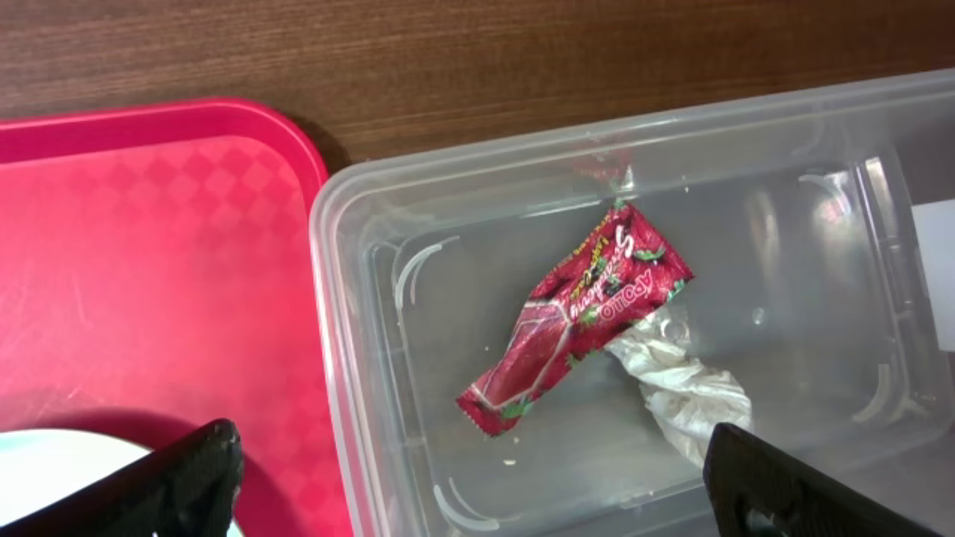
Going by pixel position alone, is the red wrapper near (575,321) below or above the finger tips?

above

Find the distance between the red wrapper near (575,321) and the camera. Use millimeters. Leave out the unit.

242

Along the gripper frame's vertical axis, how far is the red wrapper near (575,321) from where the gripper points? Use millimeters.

54 down

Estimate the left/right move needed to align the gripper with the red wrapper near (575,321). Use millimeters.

50 right

